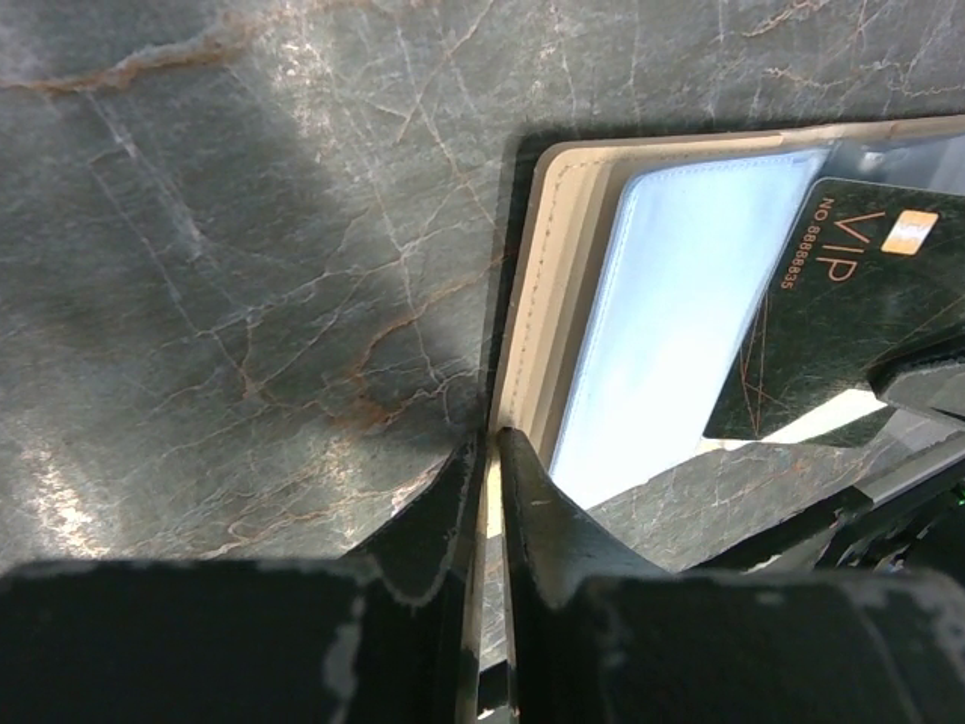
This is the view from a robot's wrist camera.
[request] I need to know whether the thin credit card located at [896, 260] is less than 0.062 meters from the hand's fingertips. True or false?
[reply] false
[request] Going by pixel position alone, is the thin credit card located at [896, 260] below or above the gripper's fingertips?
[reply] above
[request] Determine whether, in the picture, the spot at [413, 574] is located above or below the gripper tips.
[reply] below
